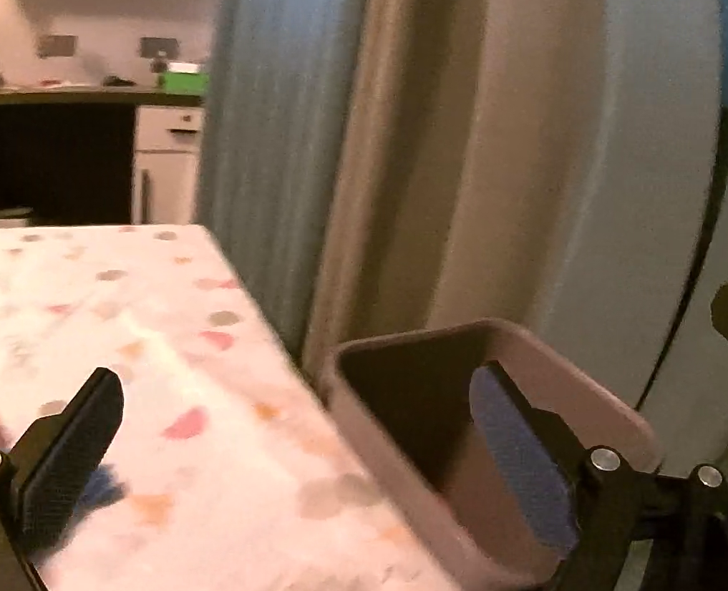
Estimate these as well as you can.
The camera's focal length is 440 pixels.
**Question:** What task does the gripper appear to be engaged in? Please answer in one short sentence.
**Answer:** The gripper appears to be clearing items from the table, possibly into the bin beside it.

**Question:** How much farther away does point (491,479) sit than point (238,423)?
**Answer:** about 16.3 cm

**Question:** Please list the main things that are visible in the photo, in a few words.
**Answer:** Patterned table covering, open bin, curtains, drawer unit, counter, green box, gripper fingers.

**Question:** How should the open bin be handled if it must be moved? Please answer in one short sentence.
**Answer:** Grip it firmly by the rim and keep it upright so that nothing inside spills out.

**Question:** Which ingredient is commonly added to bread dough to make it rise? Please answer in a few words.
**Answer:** Yeast.

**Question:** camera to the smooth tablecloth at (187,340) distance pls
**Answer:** about 36.8 cm

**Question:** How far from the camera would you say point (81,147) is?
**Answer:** about 118.3 cm

